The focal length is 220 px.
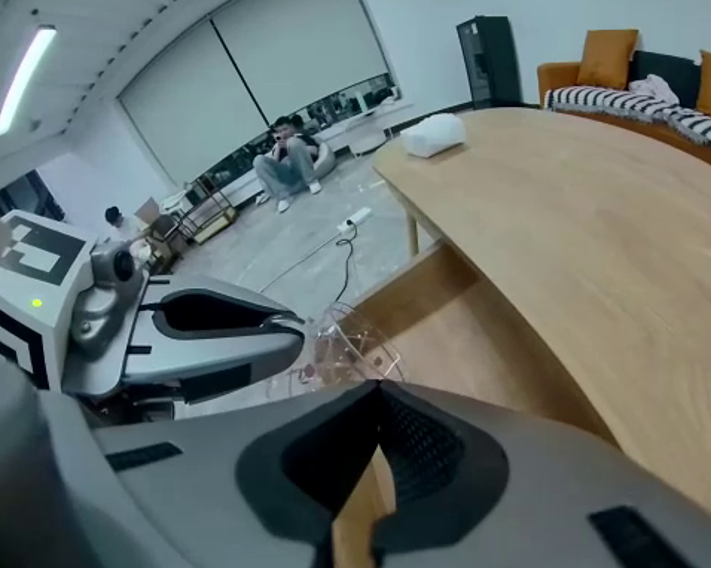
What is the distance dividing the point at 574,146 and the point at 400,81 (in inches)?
118.57

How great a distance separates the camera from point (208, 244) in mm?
2653

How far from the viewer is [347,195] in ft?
5.480

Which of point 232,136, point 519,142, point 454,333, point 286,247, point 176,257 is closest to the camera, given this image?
point 454,333

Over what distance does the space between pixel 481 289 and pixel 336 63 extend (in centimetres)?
332.0

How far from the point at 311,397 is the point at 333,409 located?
1.3 centimetres

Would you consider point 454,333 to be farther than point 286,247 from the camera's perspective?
No

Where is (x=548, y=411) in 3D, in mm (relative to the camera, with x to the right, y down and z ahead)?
(184, 129, 158)

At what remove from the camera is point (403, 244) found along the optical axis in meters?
0.974

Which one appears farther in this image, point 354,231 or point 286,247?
point 286,247

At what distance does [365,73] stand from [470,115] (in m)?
2.748

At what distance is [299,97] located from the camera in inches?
92.32

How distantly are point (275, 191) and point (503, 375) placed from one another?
94.31 inches

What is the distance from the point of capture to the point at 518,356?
0.206 meters

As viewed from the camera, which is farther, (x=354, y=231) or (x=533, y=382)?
(x=354, y=231)

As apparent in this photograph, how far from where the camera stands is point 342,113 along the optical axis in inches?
100.79

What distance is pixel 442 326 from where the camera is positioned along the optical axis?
28.8cm

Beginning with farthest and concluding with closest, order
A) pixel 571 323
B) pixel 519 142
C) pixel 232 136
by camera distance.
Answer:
pixel 232 136
pixel 519 142
pixel 571 323

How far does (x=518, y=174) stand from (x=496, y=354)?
243mm

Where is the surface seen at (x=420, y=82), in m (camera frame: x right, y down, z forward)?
(0.759, -2.557, 2.158)

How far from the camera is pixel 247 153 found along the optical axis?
2.746m

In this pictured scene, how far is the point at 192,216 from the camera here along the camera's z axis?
285.2 centimetres

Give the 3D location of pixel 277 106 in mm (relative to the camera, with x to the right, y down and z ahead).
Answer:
(-1068, -2270, 2387)
